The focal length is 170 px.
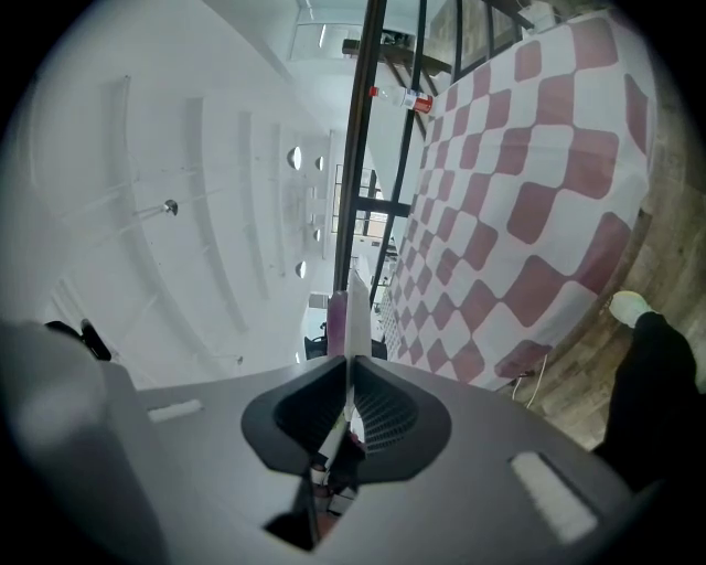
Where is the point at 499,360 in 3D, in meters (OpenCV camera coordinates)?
(0.236, 0.130, 0.203)

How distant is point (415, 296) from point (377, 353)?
605 millimetres

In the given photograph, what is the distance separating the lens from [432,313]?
435mm

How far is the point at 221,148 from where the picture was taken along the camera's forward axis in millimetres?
2309

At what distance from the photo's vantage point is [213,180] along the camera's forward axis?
96.44 inches

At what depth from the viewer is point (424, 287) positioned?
50.6 centimetres

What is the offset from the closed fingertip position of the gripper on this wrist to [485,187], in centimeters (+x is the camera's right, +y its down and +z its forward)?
(27.0, -23.7, 14.7)

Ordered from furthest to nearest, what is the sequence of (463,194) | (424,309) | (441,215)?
(424,309) → (441,215) → (463,194)

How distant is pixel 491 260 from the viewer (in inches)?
9.80

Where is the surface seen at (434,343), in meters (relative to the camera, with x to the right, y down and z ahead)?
(0.217, 0.172, 0.407)

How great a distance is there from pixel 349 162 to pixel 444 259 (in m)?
0.544

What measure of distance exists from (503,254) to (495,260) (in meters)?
0.020

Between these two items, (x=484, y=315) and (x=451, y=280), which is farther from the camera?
(x=451, y=280)

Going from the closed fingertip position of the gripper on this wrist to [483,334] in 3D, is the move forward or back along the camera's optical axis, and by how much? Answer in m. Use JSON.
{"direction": "forward", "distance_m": 0.142}

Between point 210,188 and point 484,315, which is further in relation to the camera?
point 210,188

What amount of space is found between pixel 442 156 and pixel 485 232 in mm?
316

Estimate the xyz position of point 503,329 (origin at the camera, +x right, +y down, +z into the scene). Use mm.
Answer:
(240, 80, 208)

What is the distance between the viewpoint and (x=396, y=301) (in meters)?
0.748

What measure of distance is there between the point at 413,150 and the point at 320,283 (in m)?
6.623

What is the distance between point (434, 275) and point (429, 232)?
0.475ft

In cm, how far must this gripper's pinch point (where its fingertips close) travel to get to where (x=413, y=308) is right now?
51.6

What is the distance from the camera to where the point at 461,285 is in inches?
13.02

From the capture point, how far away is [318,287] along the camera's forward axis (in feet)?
22.791

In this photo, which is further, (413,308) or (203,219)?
(203,219)

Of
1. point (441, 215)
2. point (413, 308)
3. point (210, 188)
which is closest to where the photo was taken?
point (441, 215)

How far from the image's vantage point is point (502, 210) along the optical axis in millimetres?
220

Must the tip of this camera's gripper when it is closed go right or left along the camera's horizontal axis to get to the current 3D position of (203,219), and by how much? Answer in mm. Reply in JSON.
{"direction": "left", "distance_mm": 2884}
